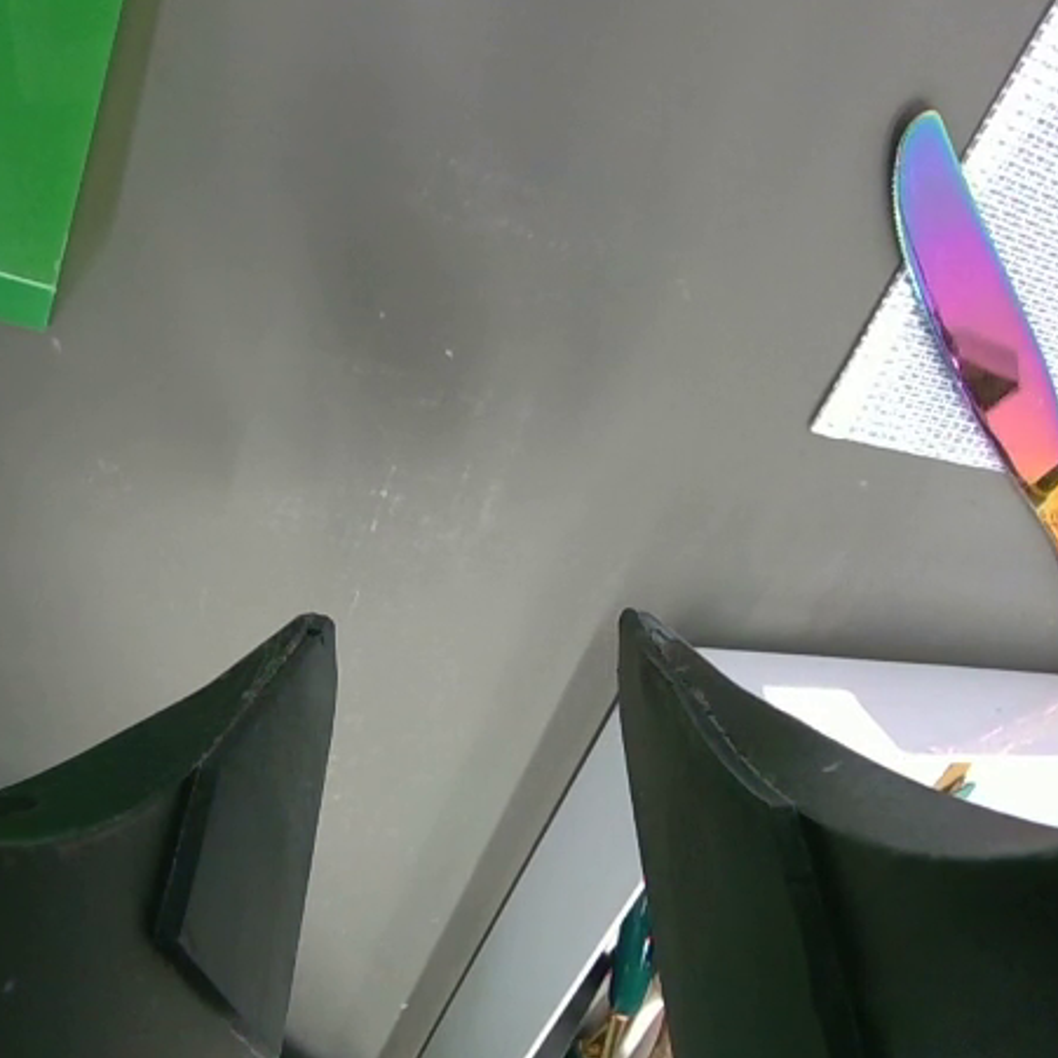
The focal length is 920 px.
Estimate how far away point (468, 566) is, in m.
0.195
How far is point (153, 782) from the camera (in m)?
0.081
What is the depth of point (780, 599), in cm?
23.0
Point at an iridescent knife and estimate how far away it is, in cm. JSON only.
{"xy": [988, 348], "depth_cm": 19.8}
